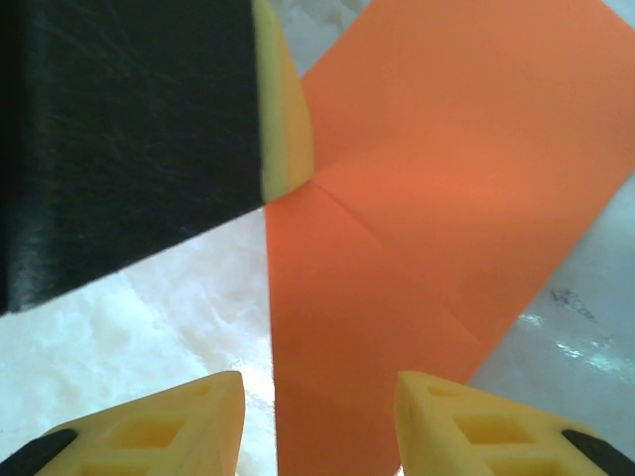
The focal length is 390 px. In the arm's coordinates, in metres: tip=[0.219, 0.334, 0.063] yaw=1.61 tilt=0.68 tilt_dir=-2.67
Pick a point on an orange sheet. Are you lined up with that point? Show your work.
Orange sheet: at (474, 121)
Going straight down, the gripper lands at: (366, 358)
Gap right in the image: about 0.042 m
Gap up in the image: about 0.085 m
Image right, in the arm's axes = (cos(yaw), sin(yaw)) = (cos(1.61), sin(1.61)) = (-0.039, 0.999)
Image up, in the arm's axes = (-sin(yaw), cos(yaw)) = (-0.999, -0.039)
Move = gap right * image right + gap up * image up = 0.042 * (-0.039, 0.999) + 0.085 * (-0.999, -0.039) = (-0.087, 0.039) m
Target = tip + move = (0.219, 0.334) + (-0.087, 0.039) = (0.132, 0.373) m
Distance to move = sqrt((-0.087)^2 + 0.039^2) = 0.095 m
Lined up (within 0.02 m)? 0.095 >= 0.02, so no
